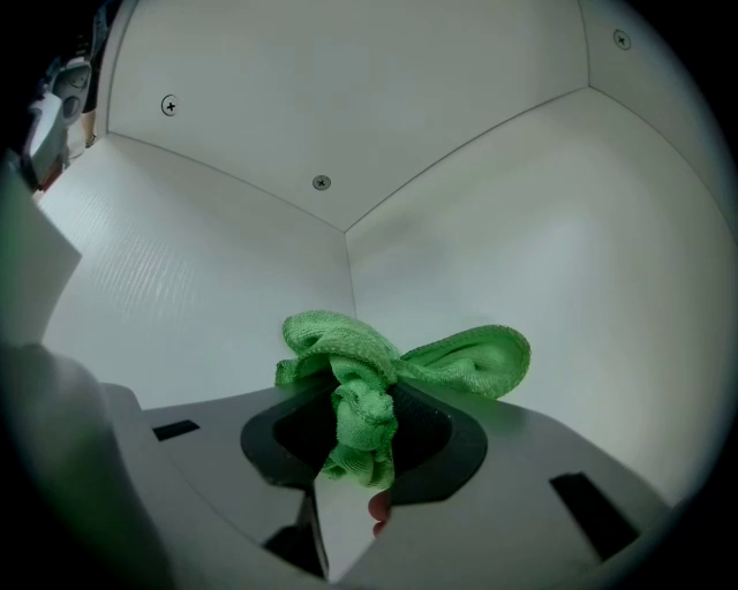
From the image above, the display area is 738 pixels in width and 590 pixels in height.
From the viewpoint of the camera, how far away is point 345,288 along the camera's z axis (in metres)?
0.164

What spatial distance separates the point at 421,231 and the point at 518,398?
15.1 cm

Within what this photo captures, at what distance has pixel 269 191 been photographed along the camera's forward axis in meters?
0.129

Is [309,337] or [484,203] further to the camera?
[484,203]

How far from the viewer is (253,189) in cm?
12.0

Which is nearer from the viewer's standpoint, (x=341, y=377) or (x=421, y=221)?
(x=341, y=377)

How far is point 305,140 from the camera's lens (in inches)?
3.90

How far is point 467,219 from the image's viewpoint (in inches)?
4.99

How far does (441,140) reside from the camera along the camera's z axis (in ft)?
0.357

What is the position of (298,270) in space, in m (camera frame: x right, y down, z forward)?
(-0.057, -0.018, 0.133)

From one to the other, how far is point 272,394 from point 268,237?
0.364ft

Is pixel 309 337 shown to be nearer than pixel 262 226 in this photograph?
Yes

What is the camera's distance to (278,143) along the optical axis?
0.316 feet

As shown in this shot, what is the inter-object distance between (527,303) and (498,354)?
0.041 metres

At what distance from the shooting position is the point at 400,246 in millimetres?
158

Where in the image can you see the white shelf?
(542,288)

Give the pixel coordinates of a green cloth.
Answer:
(398, 356)

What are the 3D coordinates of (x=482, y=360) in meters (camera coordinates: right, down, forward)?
(0.066, 0.040, 0.087)

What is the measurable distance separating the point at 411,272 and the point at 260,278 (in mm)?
120
